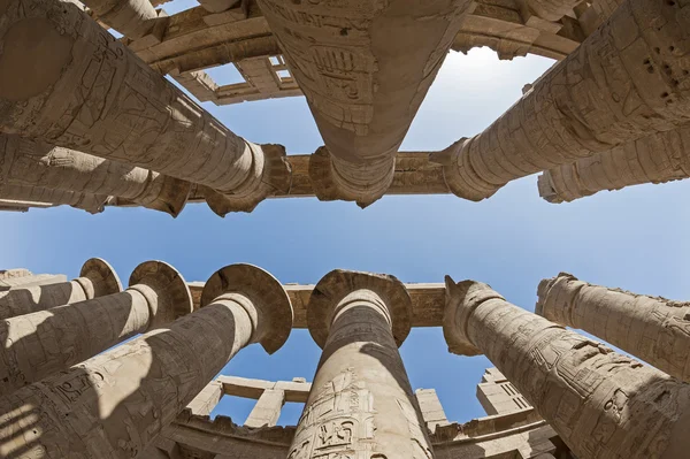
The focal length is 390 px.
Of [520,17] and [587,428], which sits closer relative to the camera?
[587,428]

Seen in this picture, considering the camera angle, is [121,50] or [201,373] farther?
[201,373]

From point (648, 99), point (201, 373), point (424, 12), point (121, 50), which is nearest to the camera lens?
point (424, 12)

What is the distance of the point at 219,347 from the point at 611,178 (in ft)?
27.0

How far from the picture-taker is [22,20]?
3.09 metres

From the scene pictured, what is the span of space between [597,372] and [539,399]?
882 millimetres

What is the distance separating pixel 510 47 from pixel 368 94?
24.5ft

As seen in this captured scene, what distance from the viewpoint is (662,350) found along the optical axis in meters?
5.91

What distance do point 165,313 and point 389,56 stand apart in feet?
29.5

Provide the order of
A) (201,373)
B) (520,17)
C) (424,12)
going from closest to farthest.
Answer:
(424,12)
(201,373)
(520,17)

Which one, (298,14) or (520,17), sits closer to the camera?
(298,14)

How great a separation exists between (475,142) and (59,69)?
7.00 metres

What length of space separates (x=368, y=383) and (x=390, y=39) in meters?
3.27

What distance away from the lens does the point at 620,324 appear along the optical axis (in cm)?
717

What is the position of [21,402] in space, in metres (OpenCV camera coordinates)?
(-2.96, 1.58, 3.58)

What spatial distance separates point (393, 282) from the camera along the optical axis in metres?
9.28

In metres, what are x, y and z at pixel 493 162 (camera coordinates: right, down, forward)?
(2.72, -1.22, 7.14)

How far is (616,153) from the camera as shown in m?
7.58

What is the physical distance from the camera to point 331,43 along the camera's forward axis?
2.94 m

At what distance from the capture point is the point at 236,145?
739 cm

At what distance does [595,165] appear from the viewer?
331 inches

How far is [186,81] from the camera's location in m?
11.8

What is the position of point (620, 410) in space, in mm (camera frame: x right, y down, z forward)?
(2716, 1780, 3863)
